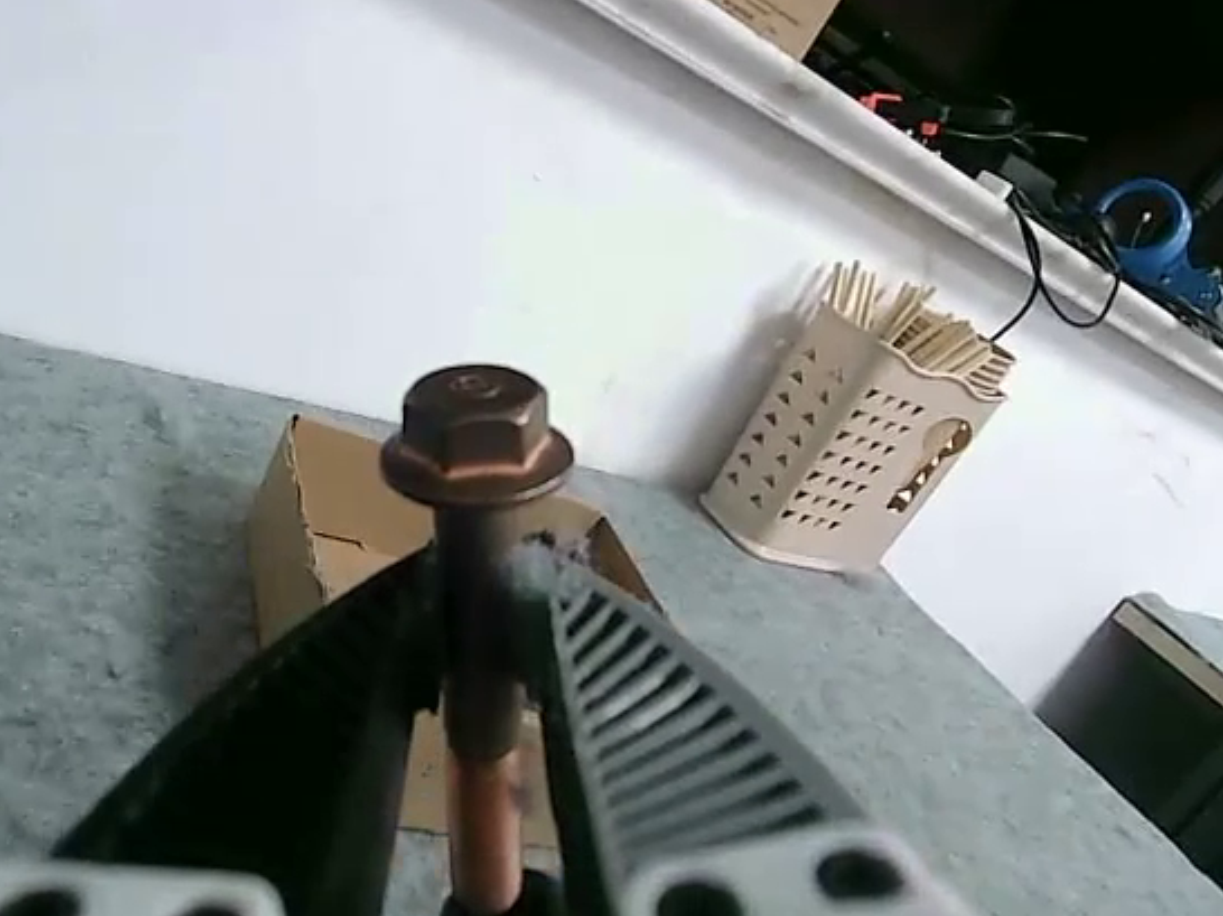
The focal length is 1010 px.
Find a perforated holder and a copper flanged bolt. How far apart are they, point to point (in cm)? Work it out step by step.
Perforated holder: pixel (856, 433), depth ~ 65.8 cm
Copper flanged bolt: pixel (478, 449), depth ~ 10.8 cm
Difference across the image ~ 22.9 cm
Depth difference = 65.8 - 10.8 = 55.0 cm
Straight-line distance = sqrt(difference across the image**2 + depth difference**2) = sqrt(22.9**2 + 55.0**2) = 59.6 cm
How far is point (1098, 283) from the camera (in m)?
0.784
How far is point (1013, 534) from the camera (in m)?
0.927
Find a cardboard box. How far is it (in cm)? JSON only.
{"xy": [323, 482], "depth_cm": 41.3}
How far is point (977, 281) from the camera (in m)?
0.751
